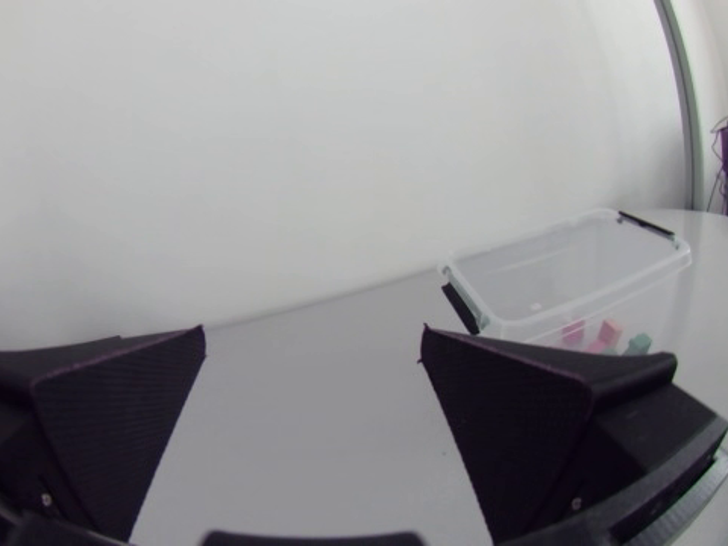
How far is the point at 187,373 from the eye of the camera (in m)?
0.08

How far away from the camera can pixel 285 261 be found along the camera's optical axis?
2.397 ft

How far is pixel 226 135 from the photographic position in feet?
2.01

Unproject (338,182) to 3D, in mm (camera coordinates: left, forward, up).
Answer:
(50, 694, 186)

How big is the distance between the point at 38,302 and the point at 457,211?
113.8 centimetres

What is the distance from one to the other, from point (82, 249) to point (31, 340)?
1.398 feet

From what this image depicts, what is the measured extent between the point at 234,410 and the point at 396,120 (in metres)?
0.63

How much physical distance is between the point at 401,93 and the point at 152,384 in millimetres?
720

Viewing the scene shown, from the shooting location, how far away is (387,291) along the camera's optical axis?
747mm

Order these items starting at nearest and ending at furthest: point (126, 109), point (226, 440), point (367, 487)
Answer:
point (367, 487), point (226, 440), point (126, 109)

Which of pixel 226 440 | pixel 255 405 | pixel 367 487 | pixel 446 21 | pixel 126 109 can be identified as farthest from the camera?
pixel 446 21

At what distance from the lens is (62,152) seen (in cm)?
53.2

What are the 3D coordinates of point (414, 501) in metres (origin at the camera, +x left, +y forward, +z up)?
(-0.061, 0.297, -0.235)

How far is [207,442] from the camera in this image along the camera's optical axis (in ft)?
1.37

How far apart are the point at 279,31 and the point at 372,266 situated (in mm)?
549

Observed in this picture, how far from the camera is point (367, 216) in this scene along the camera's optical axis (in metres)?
0.73

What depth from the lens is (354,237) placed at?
741 millimetres

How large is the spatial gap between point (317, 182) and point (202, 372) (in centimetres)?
44.7

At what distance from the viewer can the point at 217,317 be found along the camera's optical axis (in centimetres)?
74.6

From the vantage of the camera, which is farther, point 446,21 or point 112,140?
point 446,21

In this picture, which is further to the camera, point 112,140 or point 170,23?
point 112,140

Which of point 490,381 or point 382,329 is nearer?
point 490,381

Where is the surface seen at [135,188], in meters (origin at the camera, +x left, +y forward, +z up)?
(0.489, 0.607, 0.178)
